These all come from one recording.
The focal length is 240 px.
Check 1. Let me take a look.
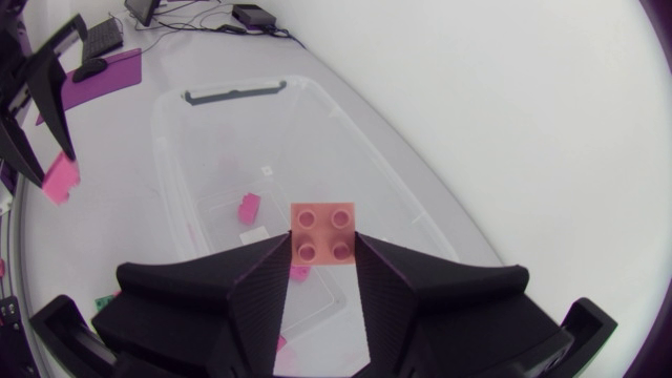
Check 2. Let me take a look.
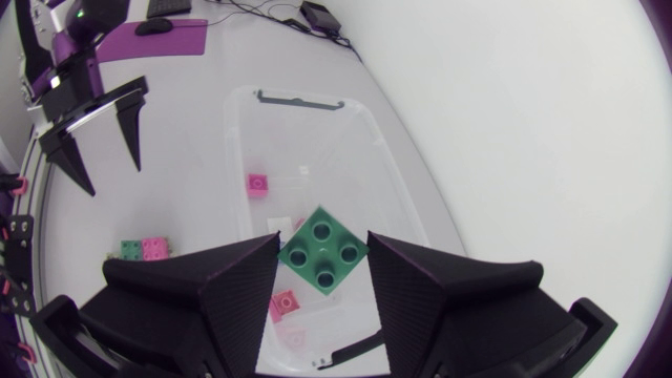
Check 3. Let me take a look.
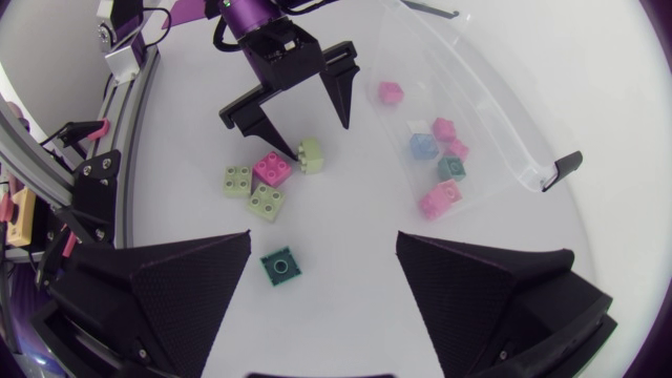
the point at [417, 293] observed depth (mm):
77
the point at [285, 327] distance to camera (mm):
203
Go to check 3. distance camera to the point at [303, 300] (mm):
220
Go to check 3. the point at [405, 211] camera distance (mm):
284
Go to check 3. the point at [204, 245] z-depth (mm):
66
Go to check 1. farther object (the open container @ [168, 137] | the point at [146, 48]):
point at [146, 48]
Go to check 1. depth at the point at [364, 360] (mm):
249
